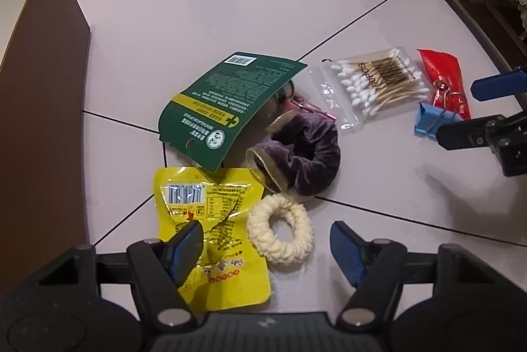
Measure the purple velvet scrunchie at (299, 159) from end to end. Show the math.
Actual span ≈ 5.6 cm
Edges: (280, 117), (321, 192)
Span in the image = √((321 − 280)² + (192 − 117)²) = 85 px
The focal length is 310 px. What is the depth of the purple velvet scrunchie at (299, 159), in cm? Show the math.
Distance from the camera = focal length × actual span ÷ span in the image = 310 × 5.6 ÷ 85 = 20.4 cm
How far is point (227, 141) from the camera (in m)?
0.21
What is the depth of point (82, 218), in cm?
20.7
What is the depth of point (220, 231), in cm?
19.7
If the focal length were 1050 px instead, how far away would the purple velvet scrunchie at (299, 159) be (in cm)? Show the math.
Distance from the camera = focal length × actual span ÷ span in the image = 1050 × 5.6 ÷ 85 = 69.2 cm
